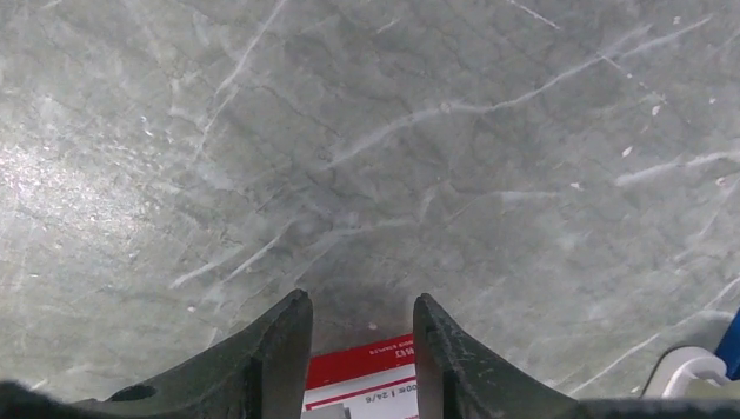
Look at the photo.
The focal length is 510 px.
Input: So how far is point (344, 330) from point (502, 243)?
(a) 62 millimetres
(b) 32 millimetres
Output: (a) 62 millimetres
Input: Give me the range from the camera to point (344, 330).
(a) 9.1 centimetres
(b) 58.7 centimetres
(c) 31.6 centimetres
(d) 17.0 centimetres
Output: (d) 17.0 centimetres
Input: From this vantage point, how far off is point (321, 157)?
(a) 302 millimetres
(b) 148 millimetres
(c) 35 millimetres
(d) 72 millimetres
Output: (b) 148 millimetres
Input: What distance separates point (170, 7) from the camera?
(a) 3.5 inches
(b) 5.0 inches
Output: (b) 5.0 inches
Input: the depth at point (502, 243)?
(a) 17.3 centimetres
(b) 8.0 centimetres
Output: (a) 17.3 centimetres
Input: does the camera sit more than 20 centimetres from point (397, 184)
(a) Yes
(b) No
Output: (b) No
